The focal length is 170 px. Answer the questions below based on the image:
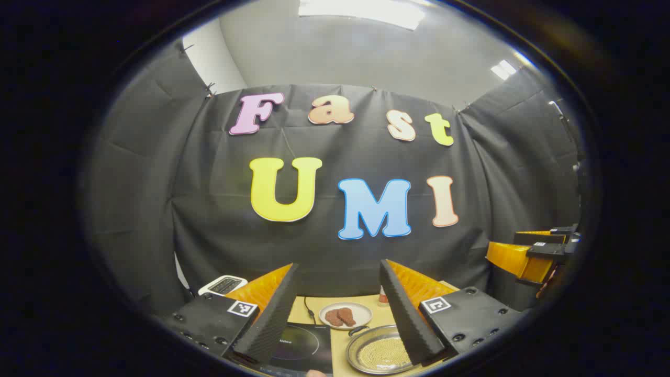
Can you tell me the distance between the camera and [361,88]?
3.388ft

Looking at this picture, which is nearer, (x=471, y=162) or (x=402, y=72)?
(x=471, y=162)

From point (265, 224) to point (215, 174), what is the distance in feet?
1.308

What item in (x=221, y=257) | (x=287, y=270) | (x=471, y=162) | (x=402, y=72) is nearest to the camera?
(x=287, y=270)

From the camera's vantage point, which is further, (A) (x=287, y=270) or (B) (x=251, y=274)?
(B) (x=251, y=274)

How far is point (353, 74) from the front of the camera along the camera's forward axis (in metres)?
1.692

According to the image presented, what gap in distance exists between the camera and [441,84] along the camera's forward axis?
1484 millimetres

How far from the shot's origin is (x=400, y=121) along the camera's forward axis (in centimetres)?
92.7

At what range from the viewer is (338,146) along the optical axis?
0.819 m

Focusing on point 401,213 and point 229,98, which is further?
point 229,98

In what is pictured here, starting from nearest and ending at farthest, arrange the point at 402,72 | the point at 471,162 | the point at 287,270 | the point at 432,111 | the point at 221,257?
1. the point at 287,270
2. the point at 221,257
3. the point at 471,162
4. the point at 432,111
5. the point at 402,72

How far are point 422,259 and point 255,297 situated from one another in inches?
33.11

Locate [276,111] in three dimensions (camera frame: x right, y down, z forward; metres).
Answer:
(-0.351, -0.534, 0.867)

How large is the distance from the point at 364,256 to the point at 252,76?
2.828 m

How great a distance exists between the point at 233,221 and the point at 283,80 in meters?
2.272

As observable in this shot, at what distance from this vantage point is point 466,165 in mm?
818

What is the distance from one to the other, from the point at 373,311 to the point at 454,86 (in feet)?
9.337

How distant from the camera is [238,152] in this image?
2.441 ft

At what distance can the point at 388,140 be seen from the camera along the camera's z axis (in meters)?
0.857

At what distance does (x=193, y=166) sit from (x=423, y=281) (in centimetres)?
102.9

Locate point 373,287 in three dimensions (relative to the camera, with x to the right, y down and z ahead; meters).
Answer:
(0.194, 0.550, 0.680)

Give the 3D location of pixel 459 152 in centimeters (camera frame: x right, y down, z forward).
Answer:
(83.7, -28.2, 86.5)

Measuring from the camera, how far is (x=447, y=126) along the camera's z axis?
0.949 m
